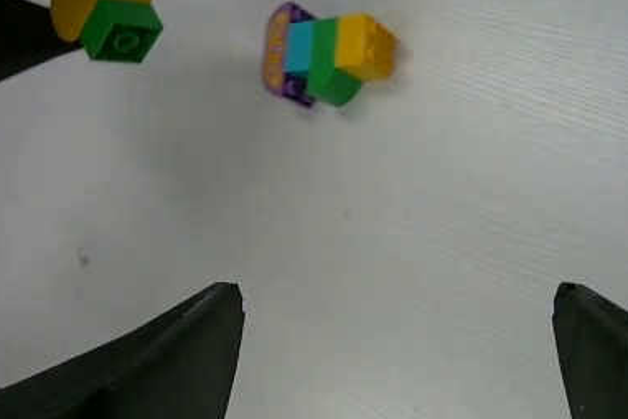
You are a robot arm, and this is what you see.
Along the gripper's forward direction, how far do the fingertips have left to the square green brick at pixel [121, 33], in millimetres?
215

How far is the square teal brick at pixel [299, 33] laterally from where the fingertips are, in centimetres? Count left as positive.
+6.1

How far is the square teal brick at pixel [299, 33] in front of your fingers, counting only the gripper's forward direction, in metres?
0.263

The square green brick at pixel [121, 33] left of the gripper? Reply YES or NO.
YES

